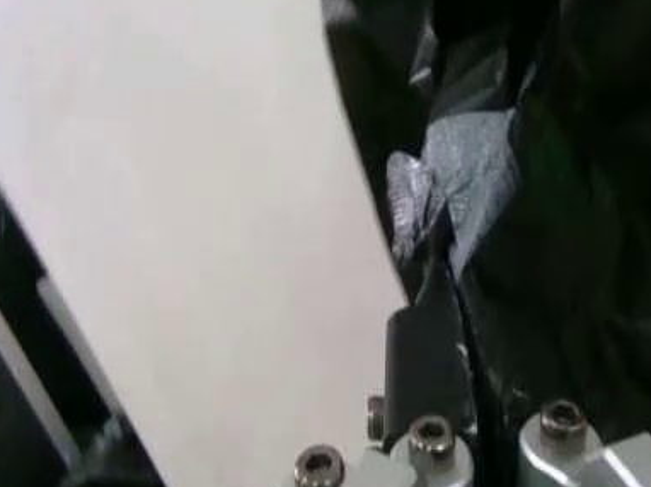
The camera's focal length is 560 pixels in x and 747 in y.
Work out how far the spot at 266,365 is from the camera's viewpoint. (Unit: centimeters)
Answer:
61.1 centimetres
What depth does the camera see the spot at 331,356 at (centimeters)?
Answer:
55.0 centimetres
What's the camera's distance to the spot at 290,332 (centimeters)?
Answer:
57.1 centimetres
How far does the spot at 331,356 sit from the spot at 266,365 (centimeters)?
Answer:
9.3 centimetres
